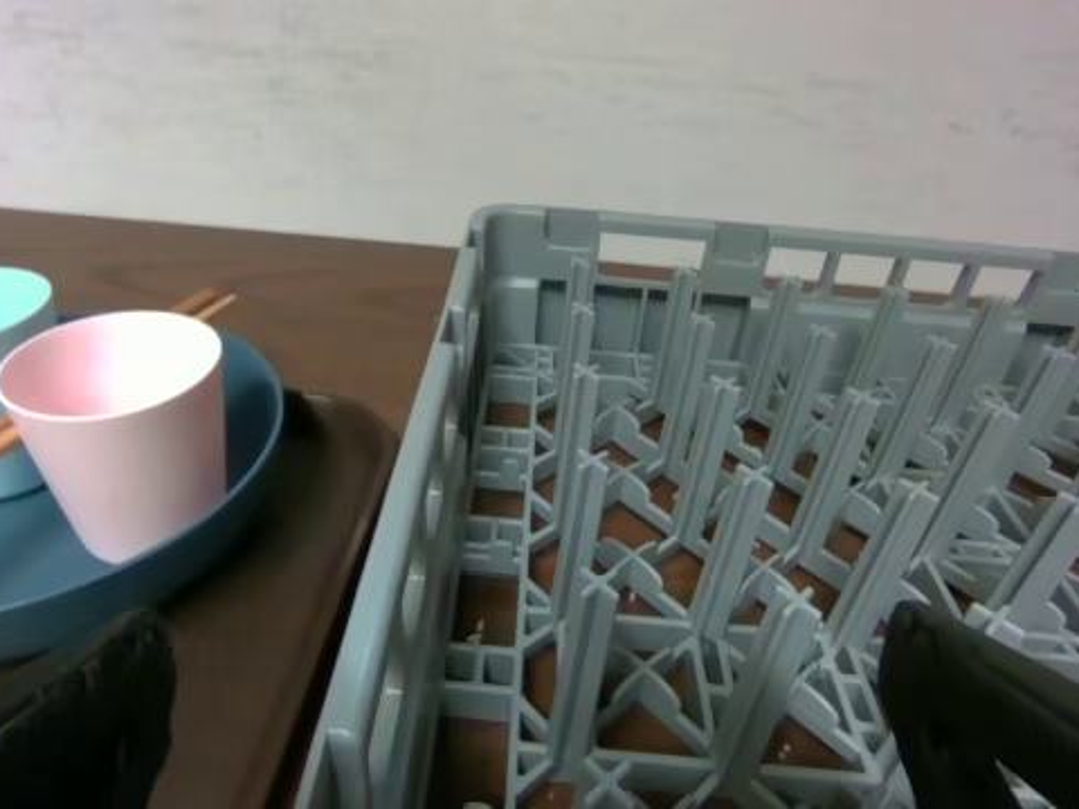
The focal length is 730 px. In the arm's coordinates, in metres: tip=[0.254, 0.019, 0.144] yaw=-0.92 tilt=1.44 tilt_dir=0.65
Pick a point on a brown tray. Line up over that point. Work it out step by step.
Brown tray: pixel (259, 616)
Going straight down, the gripper lands: below the image
Offset right in the image ≈ -0.092 m
Offset up in the image ≈ 0.132 m
Image right, in the arm's axes = (cos(yaw), sin(yaw)) = (cos(-0.92), sin(-0.92)) = (0.606, -0.796)
Image up, in the arm's axes = (-sin(yaw), cos(yaw)) = (0.796, 0.606)
Move = offset right × image right + offset up × image up = -0.092 × (0.606, -0.796) + 0.132 × (0.796, 0.606) = (0.049, 0.153) m
Target = tip + move = (0.254, 0.019) + (0.049, 0.153) = (0.303, 0.172) m
Distance to move = √(0.049² + 0.153²) = 0.161 m
Lined up before the move (within 0.02 m)? 0.161 ≥ 0.02, so no
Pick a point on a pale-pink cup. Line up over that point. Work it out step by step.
Pale-pink cup: pixel (109, 385)
Going straight down, the gripper lands: below the image
Offset right in the image ≈ -0.165 m
Offset up in the image ≈ 0.193 m
Image right, in the arm's axes = (cos(yaw), sin(yaw)) = (cos(-0.92), sin(-0.92)) = (0.606, -0.796)
Image up, in the arm's axes = (-sin(yaw), cos(yaw)) = (0.796, 0.606)
Move = offset right × image right + offset up × image up = -0.165 × (0.606, -0.796) + 0.193 × (0.796, 0.606) = (0.054, 0.248) m
Target = tip + move = (0.254, 0.019) + (0.054, 0.248) = (0.308, 0.267) m
Distance to move = √(0.054² + 0.248²) = 0.254 m
Lined up before the move (within 0.02 m)? 0.254 ≥ 0.02, so no
